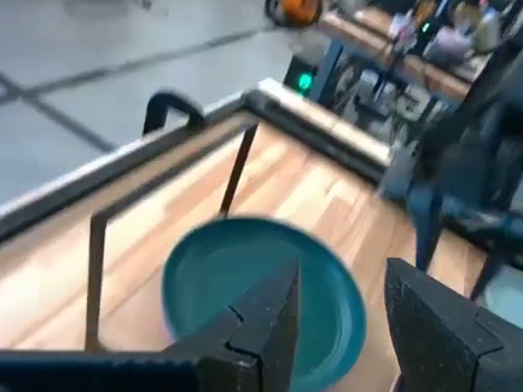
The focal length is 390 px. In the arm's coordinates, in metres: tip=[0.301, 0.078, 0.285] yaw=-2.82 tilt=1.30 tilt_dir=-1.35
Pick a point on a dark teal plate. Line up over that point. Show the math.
Dark teal plate: pixel (232, 252)
Where the gripper would land: below the image
Gap right in the image ≈ -0.017 m
Gap up in the image ≈ 0.223 m
Image right, in the arm's axes = (cos(yaw), sin(yaw)) = (cos(-2.82), sin(-2.82)) = (-0.949, -0.316)
Image up, in the arm's axes = (-sin(yaw), cos(yaw)) = (0.316, -0.949)
Move = gap right × image right + gap up × image up = -0.017 × (-0.949, -0.316) + 0.223 × (0.316, -0.949) = (0.087, -0.206) m
Goal = tip + move = (0.301, 0.078) + (0.087, -0.206) = (0.388, -0.128) m
Length of the move = √(0.087² + (-0.206)²) = 0.224 m
Lined up to begin with (within 0.02 m)? 0.224 ≥ 0.02, so no
